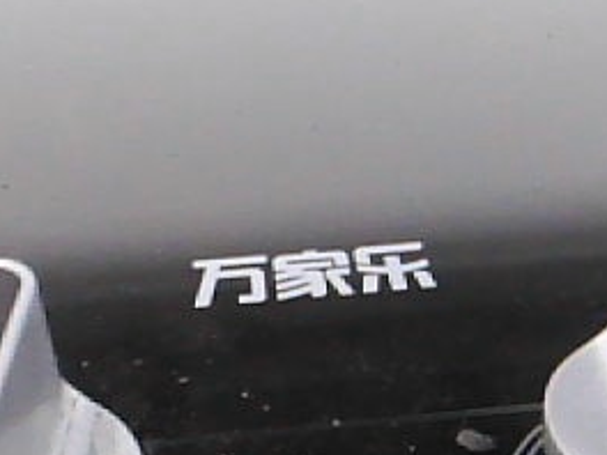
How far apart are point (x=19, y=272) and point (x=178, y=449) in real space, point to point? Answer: ~4.5 centimeters.
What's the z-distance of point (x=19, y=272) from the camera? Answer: ~15.8 centimeters.
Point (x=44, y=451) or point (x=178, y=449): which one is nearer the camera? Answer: Point (x=44, y=451).
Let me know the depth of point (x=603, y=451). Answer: ~15.3 centimeters.
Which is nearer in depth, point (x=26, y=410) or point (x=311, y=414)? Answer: Point (x=26, y=410).
